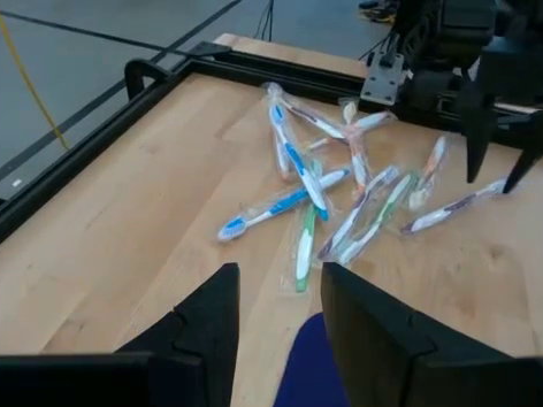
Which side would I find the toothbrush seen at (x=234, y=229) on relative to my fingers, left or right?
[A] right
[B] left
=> B
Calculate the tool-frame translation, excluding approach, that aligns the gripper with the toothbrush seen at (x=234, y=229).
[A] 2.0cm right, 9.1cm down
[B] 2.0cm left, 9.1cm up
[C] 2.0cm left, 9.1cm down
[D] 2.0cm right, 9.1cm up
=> C
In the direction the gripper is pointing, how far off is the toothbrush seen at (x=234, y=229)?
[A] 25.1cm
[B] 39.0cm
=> A
